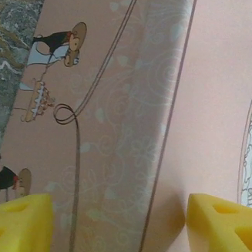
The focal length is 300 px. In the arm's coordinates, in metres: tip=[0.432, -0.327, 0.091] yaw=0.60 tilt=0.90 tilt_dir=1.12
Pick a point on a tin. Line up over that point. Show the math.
Tin: pixel (119, 104)
Where the gripper would land: (119, 210)
Error right in the image: about 0.005 m
Error up in the image: about 0.032 m
Image right, in the arm's axes = (cos(yaw), sin(yaw)) = (cos(0.60), sin(0.60)) = (0.825, 0.565)
Image up, in the arm's axes = (-sin(yaw), cos(yaw)) = (-0.565, 0.825)
Move = error right * image right + error up * image up = 0.005 * (0.825, 0.565) + 0.032 * (-0.565, 0.825) = (-0.014, 0.029) m
Goal = tip + move = (0.432, -0.327) + (-0.014, 0.029) = (0.418, -0.298) m
Distance to move = sqrt((-0.014)^2 + 0.029^2) = 0.032 m
Lined up already (within 0.02 m)? 0.032 >= 0.02, so no
